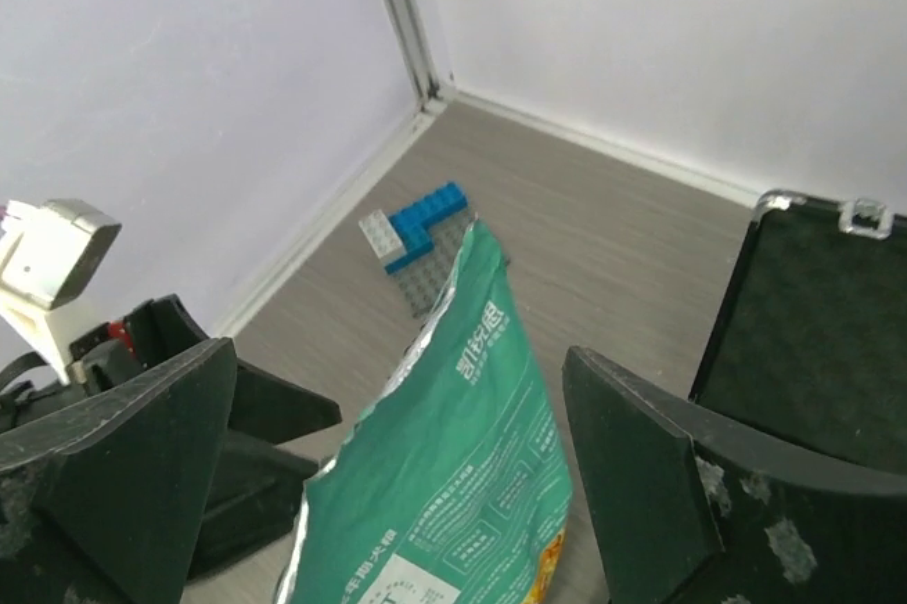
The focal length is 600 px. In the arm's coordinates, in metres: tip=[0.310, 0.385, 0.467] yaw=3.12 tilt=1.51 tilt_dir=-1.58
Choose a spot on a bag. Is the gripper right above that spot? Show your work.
Bag: pixel (439, 495)
Spot straight below the gripper: (521, 564)
Error right in the image: about -0.027 m
Error up in the image: about 0.017 m
Image right, in the arm's axes = (cos(yaw), sin(yaw)) = (cos(3.12), sin(3.12)) = (-1.000, 0.022)
Image up, in the arm's axes = (-sin(yaw), cos(yaw)) = (-0.022, -1.000)
Move = error right * image right + error up * image up = -0.027 * (-1.000, 0.022) + 0.017 * (-0.022, -1.000) = (0.027, -0.018) m
Goal = tip + move = (0.310, 0.385) + (0.027, -0.018) = (0.337, 0.367) m
Distance to move = sqrt(0.027^2 + (-0.018)^2) = 0.032 m
Lined up (within 0.02 m)? 0.032 >= 0.02, so no
